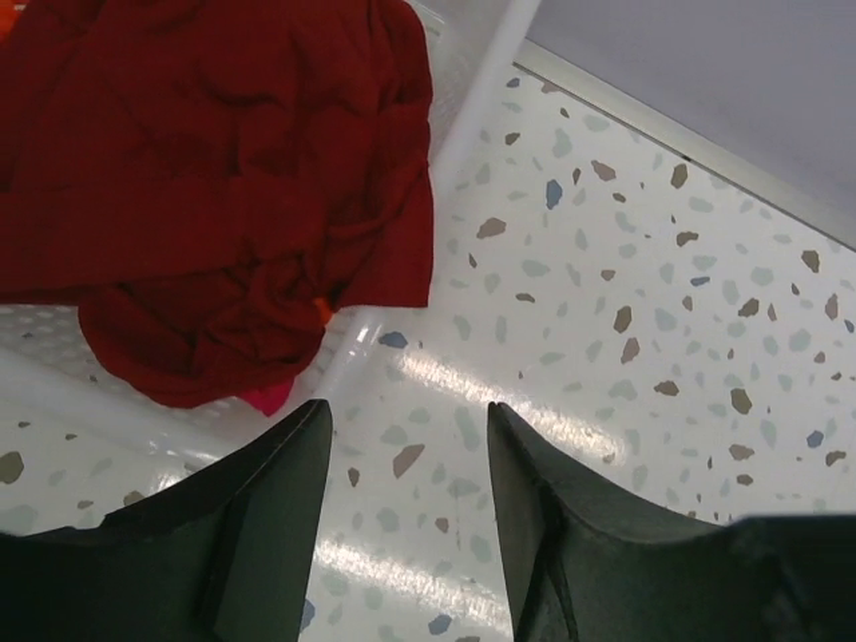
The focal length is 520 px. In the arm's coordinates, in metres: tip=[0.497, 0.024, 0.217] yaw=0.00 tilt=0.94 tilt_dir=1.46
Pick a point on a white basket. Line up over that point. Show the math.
White basket: at (51, 373)
Spot straight below the gripper: (374, 389)
Offset right in the picture ≈ -0.143 m
Offset up in the picture ≈ 0.009 m
Picture right, in the arm's axes = (cos(yaw), sin(yaw)) = (cos(0.00), sin(0.00)) = (1.000, 0.000)
Picture up, in the arm's axes = (-sin(yaw), cos(yaw)) = (0.000, 1.000)
Move = offset right · picture right + offset up · picture up = -0.143 · (1.000, 0.000) + 0.009 · (0.000, 1.000) = (-0.143, 0.009) m
Goal = tip + move = (0.497, 0.024) + (-0.143, 0.009) = (0.354, 0.033) m
Length of the move = √((-0.143)² + 0.009²) = 0.143 m
Already lined up (within 0.02 m)? 0.143 ≥ 0.02, so no
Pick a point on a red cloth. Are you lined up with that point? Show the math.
Red cloth: at (216, 159)
Spot straight below the gripper: (374, 389)
Offset right in the picture ≈ -0.080 m
Offset up in the picture ≈ 0.108 m
Picture right, in the arm's axes = (cos(yaw), sin(yaw)) = (cos(0.00), sin(0.00)) = (1.000, 0.000)
Picture up, in the arm's axes = (-sin(yaw), cos(yaw)) = (0.000, 1.000)
Move = offset right · picture right + offset up · picture up = -0.080 · (1.000, 0.000) + 0.108 · (0.000, 1.000) = (-0.080, 0.108) m
Goal = tip + move = (0.497, 0.024) + (-0.080, 0.108) = (0.417, 0.132) m
Length of the move = √((-0.080)² + 0.108²) = 0.134 m
Lined up (within 0.02 m)? 0.134 ≥ 0.02, so no
